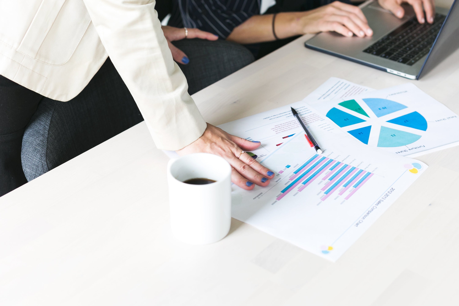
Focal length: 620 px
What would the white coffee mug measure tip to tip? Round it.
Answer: Roughly 12 centimetres at its longest.
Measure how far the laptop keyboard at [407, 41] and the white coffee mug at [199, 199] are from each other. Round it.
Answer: The distance is about 72 centimetres.
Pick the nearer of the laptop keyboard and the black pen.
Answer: It looks like the black pen is nearer.
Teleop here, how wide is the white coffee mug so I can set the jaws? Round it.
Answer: 8 centimetres, roughly.
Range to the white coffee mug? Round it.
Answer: It's about 79 centimetres away.
